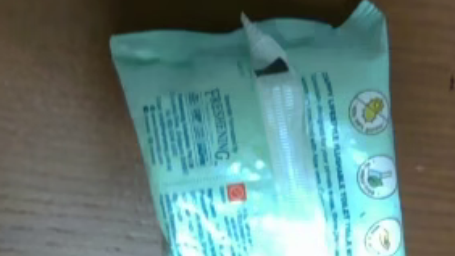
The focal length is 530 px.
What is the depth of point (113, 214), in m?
0.17
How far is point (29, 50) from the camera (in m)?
0.16
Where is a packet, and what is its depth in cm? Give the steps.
Pixel: (260, 100)
Endpoints: (161, 226), (397, 193)
Size in the image = √((397 - 161)² + (226 - 193)²) = 238 px
Real size ≈ 7.1 cm
Depth = focal length × real size / size in the image = 530 × 7.1 / 238 = 15.8 cm
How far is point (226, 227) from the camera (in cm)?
15.1
